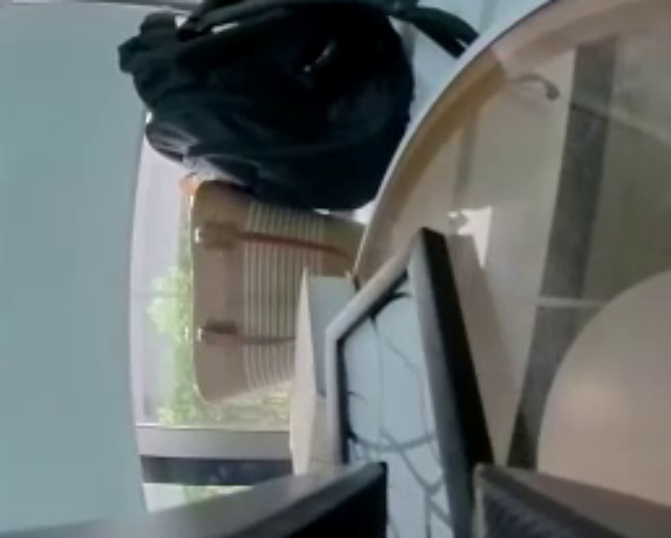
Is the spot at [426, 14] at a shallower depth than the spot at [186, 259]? yep
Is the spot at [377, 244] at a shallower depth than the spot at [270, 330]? yep
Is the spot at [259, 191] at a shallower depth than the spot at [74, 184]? yep
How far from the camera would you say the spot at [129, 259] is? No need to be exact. 666 millimeters
